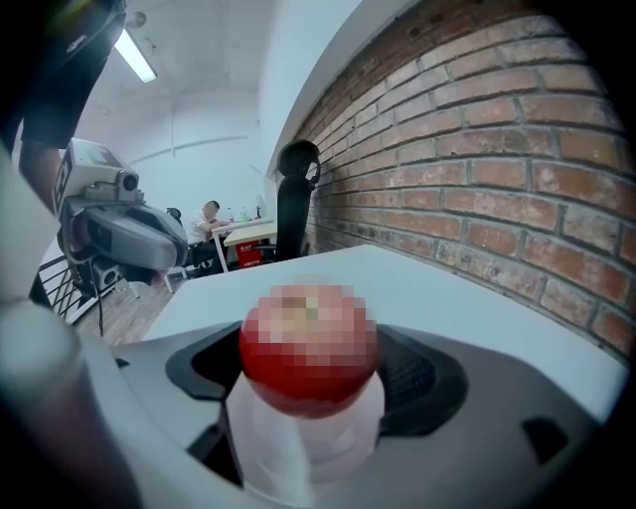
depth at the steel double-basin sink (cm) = not in view
